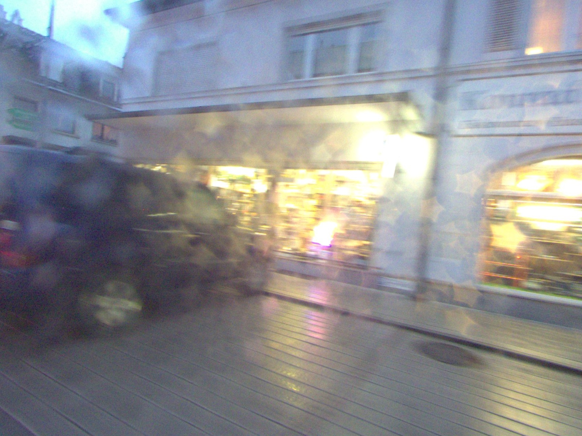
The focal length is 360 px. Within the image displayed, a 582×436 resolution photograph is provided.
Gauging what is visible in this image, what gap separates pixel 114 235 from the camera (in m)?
3.63

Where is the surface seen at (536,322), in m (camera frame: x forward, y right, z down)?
(6.24, 4.31, 1.76)

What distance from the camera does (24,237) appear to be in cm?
294

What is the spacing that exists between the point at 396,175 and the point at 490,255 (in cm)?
264

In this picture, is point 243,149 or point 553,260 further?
point 243,149

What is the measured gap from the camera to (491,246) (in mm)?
7709

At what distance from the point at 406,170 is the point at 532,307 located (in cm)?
335

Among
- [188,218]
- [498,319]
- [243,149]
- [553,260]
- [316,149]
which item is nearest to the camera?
[188,218]

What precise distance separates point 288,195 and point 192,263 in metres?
5.16

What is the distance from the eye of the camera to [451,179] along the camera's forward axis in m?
7.15

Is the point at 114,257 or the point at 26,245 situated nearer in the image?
the point at 26,245

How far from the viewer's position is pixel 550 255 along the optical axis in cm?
697

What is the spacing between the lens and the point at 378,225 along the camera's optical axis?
7.84 meters

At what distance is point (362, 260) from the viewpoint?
8.12 m

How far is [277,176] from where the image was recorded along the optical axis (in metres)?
9.23

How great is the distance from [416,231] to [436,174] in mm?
1181

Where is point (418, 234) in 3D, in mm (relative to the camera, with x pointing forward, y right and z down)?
(7407, 2638, 335)

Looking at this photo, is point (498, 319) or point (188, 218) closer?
point (188, 218)

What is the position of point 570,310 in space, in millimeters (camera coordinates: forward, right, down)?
(6042, 4747, 1514)

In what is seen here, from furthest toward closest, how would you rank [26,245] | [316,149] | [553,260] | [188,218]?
[316,149] → [553,260] → [188,218] → [26,245]

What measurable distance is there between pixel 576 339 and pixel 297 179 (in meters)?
6.13

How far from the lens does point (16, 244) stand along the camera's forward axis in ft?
9.47

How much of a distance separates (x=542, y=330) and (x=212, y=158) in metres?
8.41
